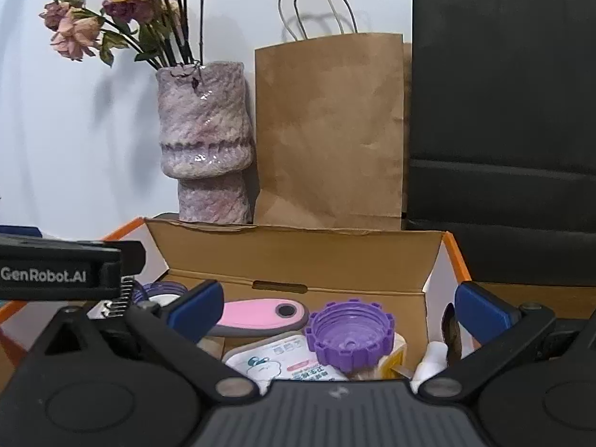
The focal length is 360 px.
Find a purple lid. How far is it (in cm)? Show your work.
Pixel: (348, 336)
Opposite edges: (307, 343), (394, 328)
Apparent size = √((394 - 307)² + (343 - 328)²) = 88 px
True size ≈ 5.2 cm
Distance from the camera = focal length · true size / apparent size = 360 · 5.2 / 88 = 21.3 cm
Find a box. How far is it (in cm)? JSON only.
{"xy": [412, 273], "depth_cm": 33.3}
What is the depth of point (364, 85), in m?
0.393
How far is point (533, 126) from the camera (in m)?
0.309
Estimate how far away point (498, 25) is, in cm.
29.6
